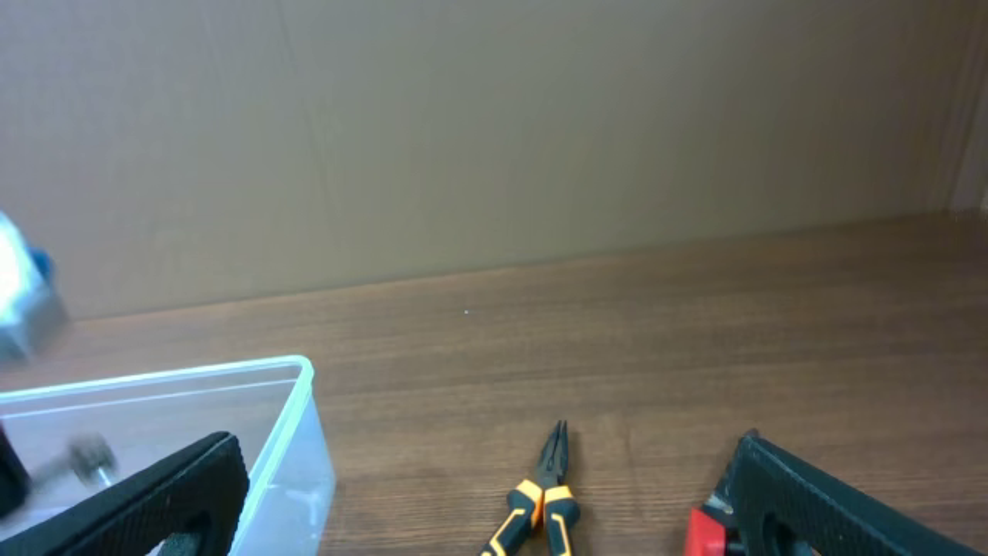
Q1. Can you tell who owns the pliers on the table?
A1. No, I can't tell from the photo who owns the pliers.

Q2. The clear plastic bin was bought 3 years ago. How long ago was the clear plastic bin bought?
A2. 3 years ago

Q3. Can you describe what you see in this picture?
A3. I see a brown wood-grain surface with black and orange pliers, a clear plastic bin on the left, a partly hidden red and black object on the right, and a plain wall or panel behind, with my dark gripper fingers at the lower edges.

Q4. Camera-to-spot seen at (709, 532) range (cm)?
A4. 26.1

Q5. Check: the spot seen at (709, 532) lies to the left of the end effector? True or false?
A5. false

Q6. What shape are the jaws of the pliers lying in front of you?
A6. The jaws are long and narrow, tapering to a point.

